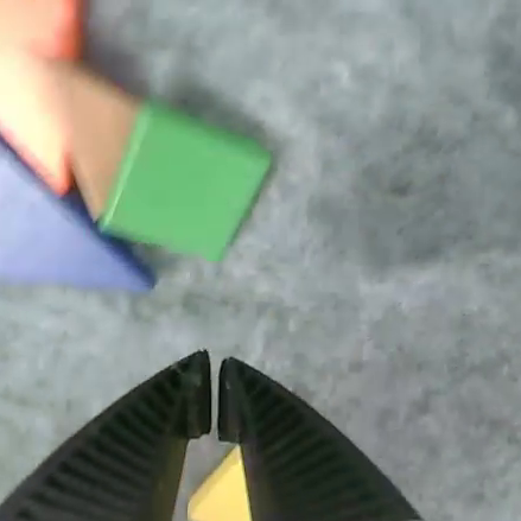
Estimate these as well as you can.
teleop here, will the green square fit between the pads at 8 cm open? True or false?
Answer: True.
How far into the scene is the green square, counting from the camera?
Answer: Around 13.8 cm.
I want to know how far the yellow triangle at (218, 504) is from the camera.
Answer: Around 20.4 cm.
